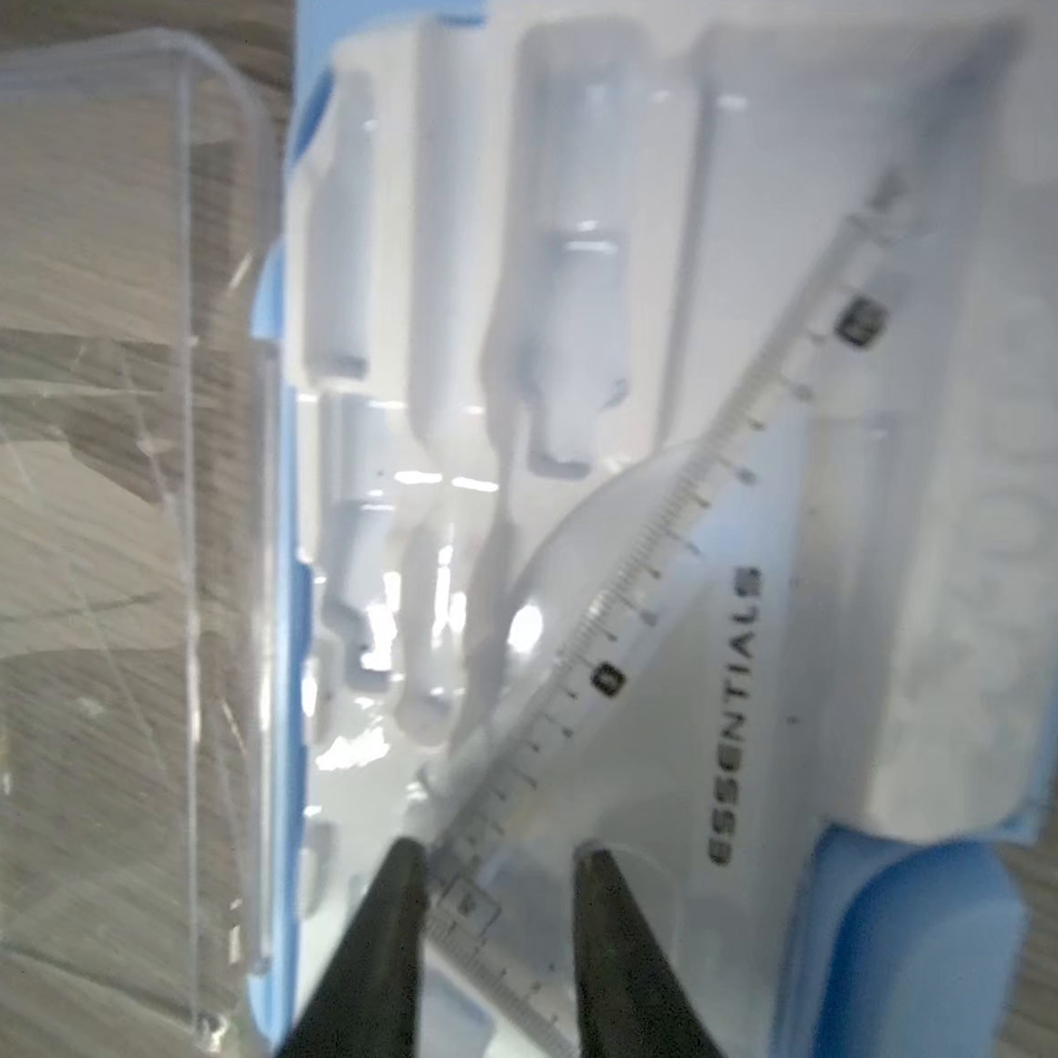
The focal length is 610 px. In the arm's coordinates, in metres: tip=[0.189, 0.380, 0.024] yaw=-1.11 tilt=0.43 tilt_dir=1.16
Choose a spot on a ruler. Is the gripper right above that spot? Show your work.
Ruler: at (831, 325)
Spot straight below the gripper: (521, 866)
Error right in the image ≈ 0.038 m
Error up in the image ≈ 0.074 m
Image right, in the arm's axes = (cos(yaw), sin(yaw)) = (cos(-1.11), sin(-1.11)) = (0.445, -0.896)
Image up, in the arm's axes = (-sin(yaw), cos(yaw)) = (0.896, 0.445)
Move = error right × image right + error up × image up = 0.038 × (0.445, -0.896) + 0.074 × (0.896, 0.445) = (0.083, -0.001) m
New position = tip + move = (0.189, 0.380) + (0.083, -0.001) = (0.272, 0.379) m
Distance to move = √(0.083² + (-0.001)²) = 0.083 m
Lined up (within 0.02 m)? 0.083 ≥ 0.02, so no
